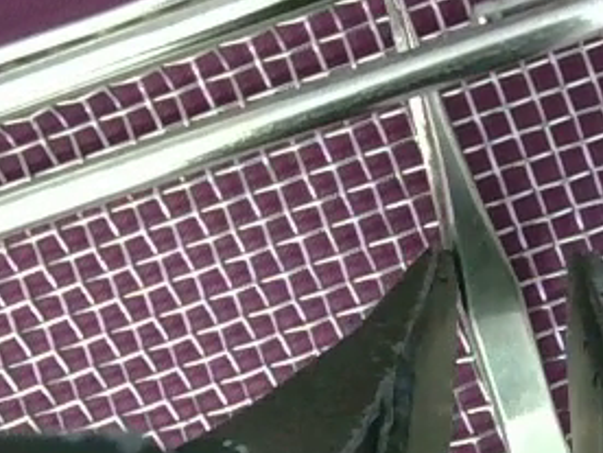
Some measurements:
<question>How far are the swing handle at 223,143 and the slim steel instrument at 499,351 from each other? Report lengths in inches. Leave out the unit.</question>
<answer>3.1</answer>
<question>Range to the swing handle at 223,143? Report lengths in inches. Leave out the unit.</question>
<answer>4.0</answer>
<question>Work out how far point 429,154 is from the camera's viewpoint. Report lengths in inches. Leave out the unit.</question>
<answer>6.3</answer>
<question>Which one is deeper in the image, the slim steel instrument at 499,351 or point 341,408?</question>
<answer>slim steel instrument at 499,351</answer>
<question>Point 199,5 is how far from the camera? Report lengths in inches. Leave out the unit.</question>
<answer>3.8</answer>
